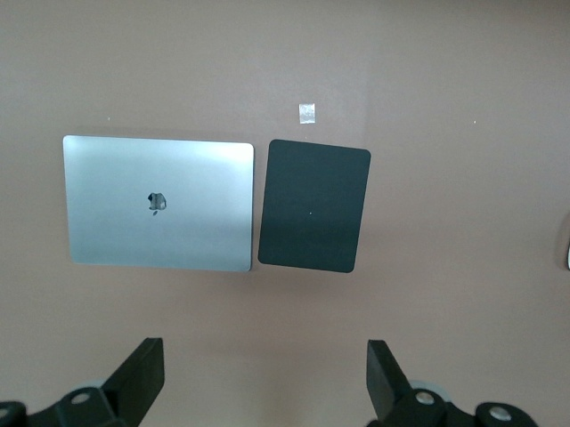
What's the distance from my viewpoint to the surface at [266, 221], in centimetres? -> Maybe 56.8 cm.
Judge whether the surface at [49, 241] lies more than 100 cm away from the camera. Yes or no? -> no
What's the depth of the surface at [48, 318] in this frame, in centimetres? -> Around 60.5 cm.
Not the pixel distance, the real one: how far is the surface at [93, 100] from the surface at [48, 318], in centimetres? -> I'd say 38.8 cm.
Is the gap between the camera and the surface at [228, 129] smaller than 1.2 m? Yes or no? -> yes
